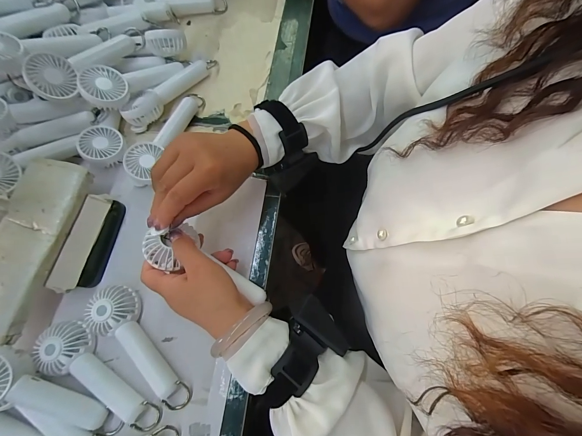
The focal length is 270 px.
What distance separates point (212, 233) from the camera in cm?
36.9

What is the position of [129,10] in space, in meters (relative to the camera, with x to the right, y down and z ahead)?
(-0.255, -0.329, 0.433)

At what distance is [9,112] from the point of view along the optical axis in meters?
0.360

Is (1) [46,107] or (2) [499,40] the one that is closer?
(2) [499,40]

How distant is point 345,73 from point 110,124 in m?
0.331

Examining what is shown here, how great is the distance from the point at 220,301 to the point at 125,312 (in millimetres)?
152

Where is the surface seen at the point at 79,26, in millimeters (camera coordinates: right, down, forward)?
(-312, -283, 404)

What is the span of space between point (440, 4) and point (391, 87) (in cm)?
30.6

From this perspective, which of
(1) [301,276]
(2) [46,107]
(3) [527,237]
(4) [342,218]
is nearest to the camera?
(3) [527,237]

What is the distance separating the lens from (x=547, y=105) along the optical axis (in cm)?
15.5

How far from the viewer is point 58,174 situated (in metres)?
0.340

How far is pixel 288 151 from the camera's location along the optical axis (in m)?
0.333

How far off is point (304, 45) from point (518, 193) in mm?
425

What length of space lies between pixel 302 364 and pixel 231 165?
0.203 m

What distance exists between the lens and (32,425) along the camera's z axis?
292mm

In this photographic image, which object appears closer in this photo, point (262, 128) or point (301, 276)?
point (262, 128)

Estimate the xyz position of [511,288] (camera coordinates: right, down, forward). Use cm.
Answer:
(11.8, 3.8, 14.7)

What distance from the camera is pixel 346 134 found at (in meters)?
0.380

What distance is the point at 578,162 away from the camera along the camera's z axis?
13.2 centimetres

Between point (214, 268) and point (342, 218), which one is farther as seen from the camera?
point (342, 218)

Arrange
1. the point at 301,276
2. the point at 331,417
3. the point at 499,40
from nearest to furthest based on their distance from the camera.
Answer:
the point at 499,40 → the point at 331,417 → the point at 301,276

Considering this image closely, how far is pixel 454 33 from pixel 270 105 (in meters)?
0.199

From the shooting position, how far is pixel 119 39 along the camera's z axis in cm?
40.0
